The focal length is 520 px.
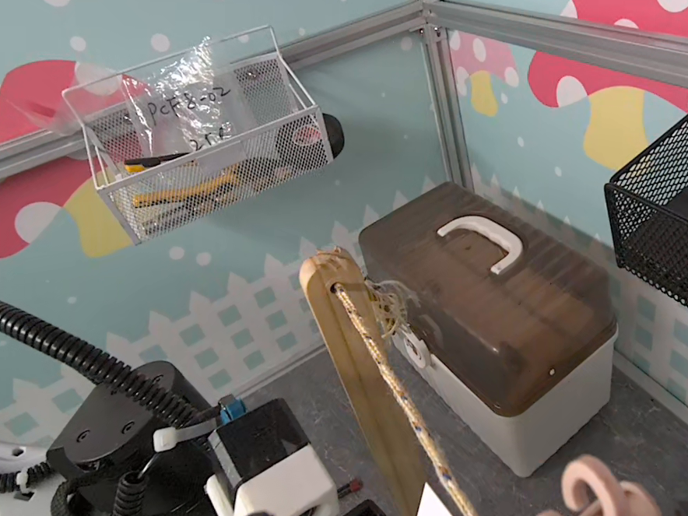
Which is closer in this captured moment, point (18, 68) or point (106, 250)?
point (18, 68)

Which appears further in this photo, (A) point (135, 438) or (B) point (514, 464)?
(B) point (514, 464)

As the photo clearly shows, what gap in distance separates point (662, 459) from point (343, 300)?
0.53 m

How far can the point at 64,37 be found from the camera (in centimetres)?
69.1

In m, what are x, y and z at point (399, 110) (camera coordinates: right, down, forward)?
(0.099, -0.229, 0.869)

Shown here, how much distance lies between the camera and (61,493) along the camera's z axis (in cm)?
33.1

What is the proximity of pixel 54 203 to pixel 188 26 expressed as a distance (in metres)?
0.27

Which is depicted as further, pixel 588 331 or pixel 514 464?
pixel 514 464

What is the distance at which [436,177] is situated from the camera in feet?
3.10

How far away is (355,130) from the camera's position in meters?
0.86

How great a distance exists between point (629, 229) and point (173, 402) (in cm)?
30.1

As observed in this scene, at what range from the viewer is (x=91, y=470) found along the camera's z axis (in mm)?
293

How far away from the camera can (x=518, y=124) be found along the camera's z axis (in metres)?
0.73

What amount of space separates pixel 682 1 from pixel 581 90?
170 mm

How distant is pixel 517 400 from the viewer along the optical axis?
20.58 inches

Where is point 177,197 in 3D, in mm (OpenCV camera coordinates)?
(-180, -65, 661)

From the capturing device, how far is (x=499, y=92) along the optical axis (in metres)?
0.75
